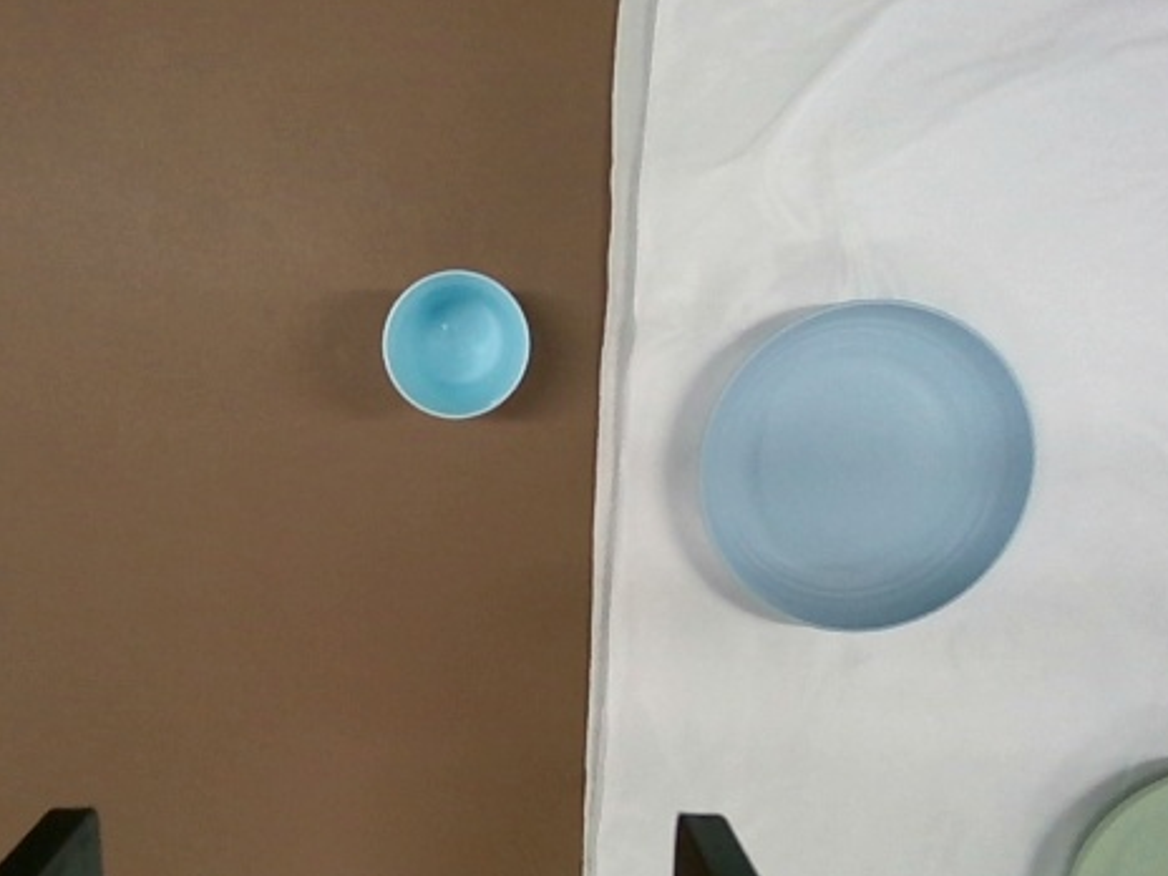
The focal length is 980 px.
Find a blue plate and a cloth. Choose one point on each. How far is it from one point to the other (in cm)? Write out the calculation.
Blue plate: pixel (869, 446), depth ≈ 58.9 cm
Cloth: pixel (985, 132), depth ≈ 56.2 cm
Difference across the image ≈ 19.0 cm
Depth difference = 58.9 - 56.2 = 2.7 cm
Total distance = sqrt(difference across the image^2 + depth difference^2) = sqrt(19.0^2 + 2.7^2) = 19.2 cm
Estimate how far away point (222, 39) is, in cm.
55.8
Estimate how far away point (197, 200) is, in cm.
57.4
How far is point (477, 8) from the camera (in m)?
0.554
